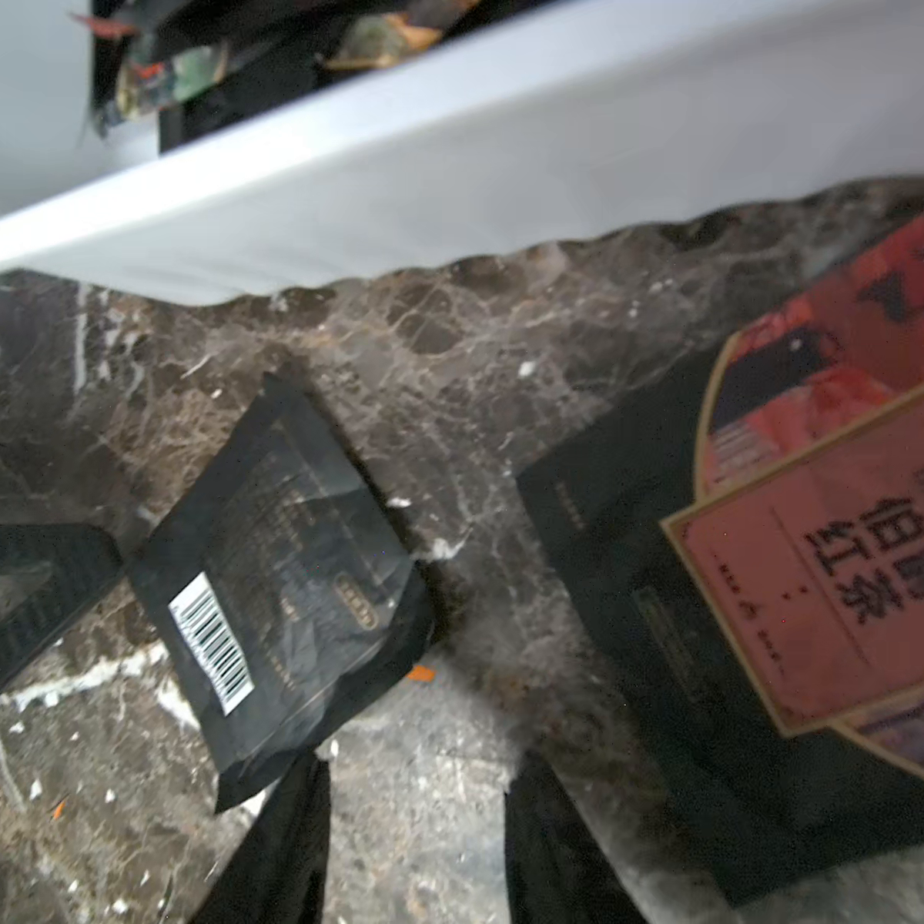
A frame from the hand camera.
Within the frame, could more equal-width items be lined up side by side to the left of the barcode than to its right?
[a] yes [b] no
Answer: b
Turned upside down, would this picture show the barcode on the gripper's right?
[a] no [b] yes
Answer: b
